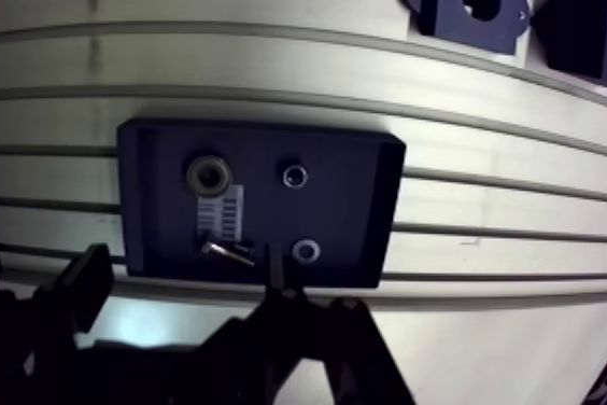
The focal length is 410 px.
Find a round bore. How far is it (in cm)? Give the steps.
Pixel: (209, 176)
Edges: (186, 177), (231, 177)
Span in the image = 231 - 186 = 45 px
Physical span ≈ 3.4 cm
Distance = focal length * physical span / span in the image = 410 * 3.4 / 45 = 31.0 cm
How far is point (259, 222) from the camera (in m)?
0.334
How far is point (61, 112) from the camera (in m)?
0.302
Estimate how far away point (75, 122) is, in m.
0.305
